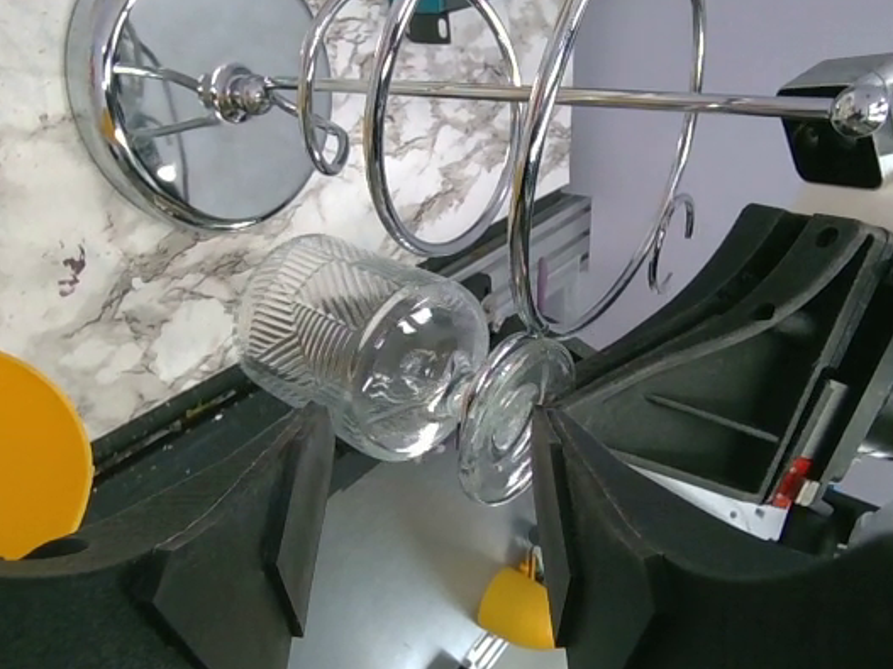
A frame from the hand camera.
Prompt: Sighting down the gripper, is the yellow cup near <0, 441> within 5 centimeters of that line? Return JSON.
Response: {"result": false}

